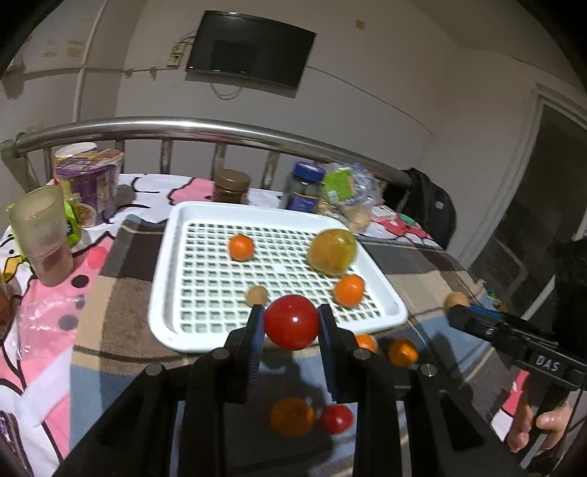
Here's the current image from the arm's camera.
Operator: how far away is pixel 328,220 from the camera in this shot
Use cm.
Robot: 44.1
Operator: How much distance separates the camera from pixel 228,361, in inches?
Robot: 3.0
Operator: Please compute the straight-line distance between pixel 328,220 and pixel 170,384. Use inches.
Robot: 16.1
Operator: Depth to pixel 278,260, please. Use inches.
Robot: 13.1
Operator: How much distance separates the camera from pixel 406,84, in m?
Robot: 1.344
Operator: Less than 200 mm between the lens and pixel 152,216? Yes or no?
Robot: no
